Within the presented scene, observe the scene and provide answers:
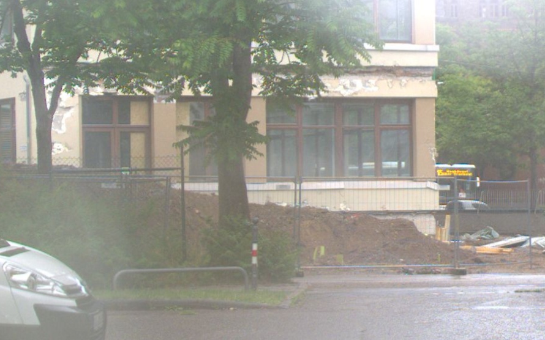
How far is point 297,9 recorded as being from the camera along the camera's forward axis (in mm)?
34261

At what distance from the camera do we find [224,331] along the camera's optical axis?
875 inches

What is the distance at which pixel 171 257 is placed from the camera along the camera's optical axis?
109ft

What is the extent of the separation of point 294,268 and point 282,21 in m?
4.42

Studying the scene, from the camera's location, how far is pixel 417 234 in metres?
52.9

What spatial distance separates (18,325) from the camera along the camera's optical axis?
52.0 feet

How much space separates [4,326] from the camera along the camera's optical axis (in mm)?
16169

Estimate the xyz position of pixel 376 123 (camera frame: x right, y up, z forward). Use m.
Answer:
(3.19, 1.42, 64.50)

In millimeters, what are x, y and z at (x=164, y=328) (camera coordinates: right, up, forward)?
(-1166, -1698, 22645)

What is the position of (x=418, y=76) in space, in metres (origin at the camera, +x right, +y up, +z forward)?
(4.51, 2.89, 64.96)

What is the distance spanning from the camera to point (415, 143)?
64889 millimetres

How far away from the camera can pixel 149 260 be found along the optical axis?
32732mm

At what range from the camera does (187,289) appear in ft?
92.5
